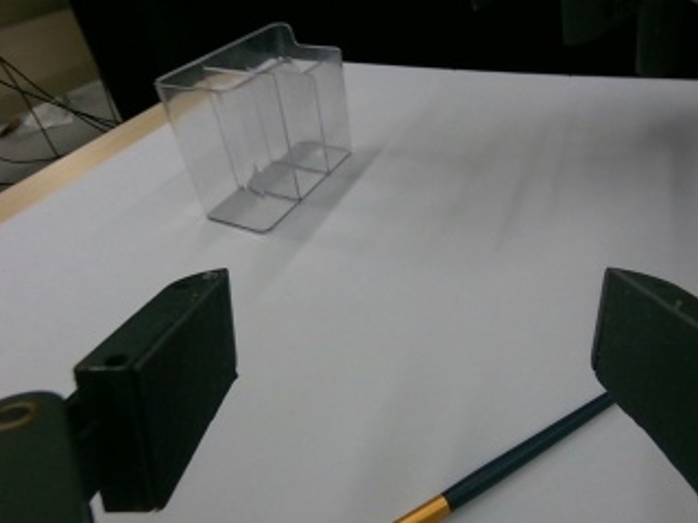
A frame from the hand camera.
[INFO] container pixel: x=256, y=131
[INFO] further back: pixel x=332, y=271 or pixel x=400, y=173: pixel x=400, y=173
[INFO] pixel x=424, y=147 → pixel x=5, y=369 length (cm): 32.7
